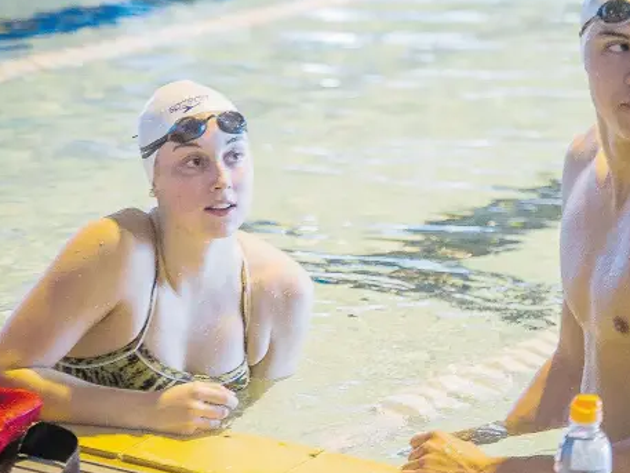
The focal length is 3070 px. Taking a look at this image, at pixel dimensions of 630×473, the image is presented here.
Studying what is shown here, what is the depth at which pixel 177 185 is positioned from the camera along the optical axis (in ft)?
26.5

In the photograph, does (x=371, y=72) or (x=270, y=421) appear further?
(x=371, y=72)

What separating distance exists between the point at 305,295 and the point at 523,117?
30.5 feet

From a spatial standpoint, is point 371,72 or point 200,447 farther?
point 371,72

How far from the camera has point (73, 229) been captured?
1387 cm

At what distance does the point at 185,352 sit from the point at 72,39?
13.8 meters

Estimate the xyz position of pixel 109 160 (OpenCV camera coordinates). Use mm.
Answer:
(-1083, -400, 16216)

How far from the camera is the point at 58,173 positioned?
51.4 feet

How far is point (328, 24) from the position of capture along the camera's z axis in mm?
23509

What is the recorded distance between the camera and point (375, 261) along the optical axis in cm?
1283

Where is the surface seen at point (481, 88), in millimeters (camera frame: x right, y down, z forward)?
(1054, -932, 19376)

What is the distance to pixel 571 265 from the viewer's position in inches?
282

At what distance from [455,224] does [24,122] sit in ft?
15.0

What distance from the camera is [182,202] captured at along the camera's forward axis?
8.05 m

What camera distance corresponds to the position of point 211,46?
22.1 m

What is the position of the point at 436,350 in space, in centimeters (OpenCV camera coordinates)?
(43, 40, 1085)

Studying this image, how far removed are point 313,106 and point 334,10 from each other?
19.3ft

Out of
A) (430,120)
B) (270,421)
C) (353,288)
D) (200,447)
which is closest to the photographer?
(200,447)

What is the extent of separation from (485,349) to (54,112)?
25.4 ft

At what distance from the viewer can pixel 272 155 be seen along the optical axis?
53.9 ft

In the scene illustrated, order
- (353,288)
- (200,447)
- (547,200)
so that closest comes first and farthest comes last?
(200,447) → (353,288) → (547,200)

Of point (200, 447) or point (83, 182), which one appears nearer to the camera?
point (200, 447)

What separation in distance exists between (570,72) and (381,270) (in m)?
7.86
